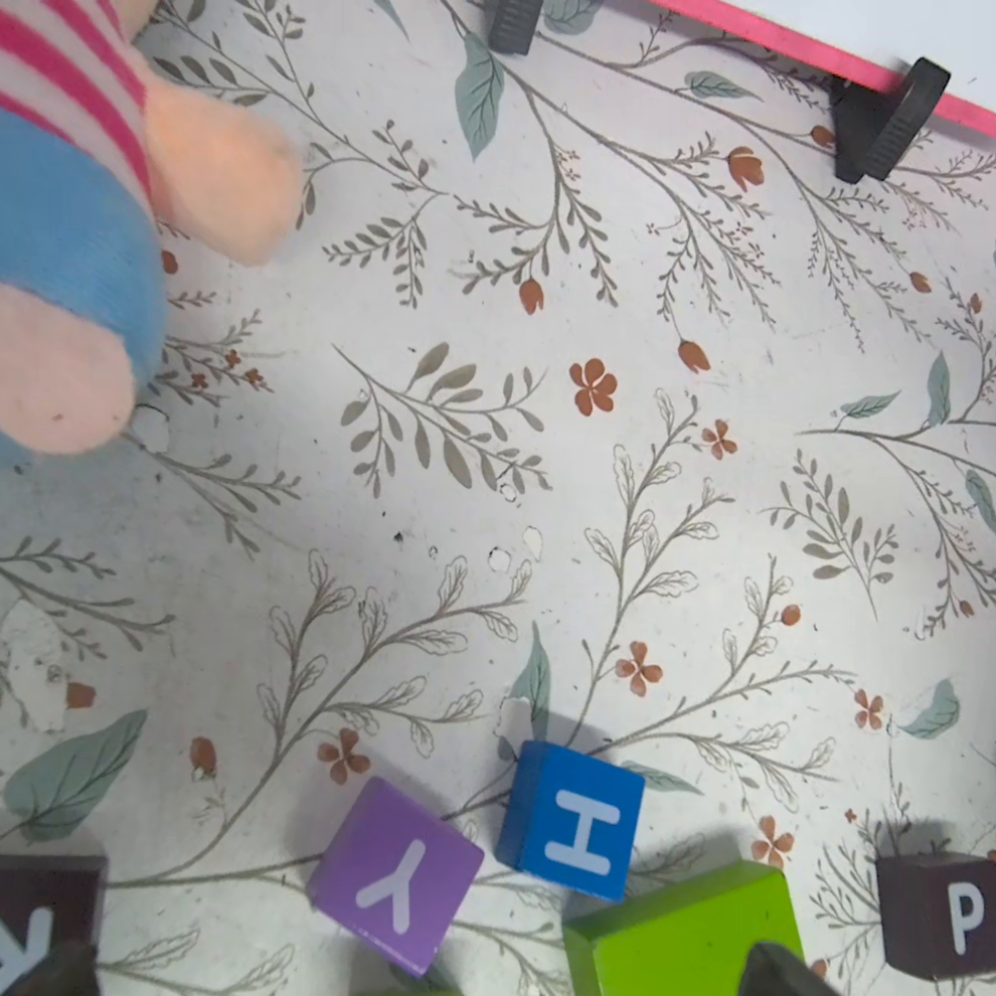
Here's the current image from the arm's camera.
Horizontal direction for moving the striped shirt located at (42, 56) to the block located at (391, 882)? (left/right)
Right.

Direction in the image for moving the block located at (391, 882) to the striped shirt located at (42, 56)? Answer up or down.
Up.

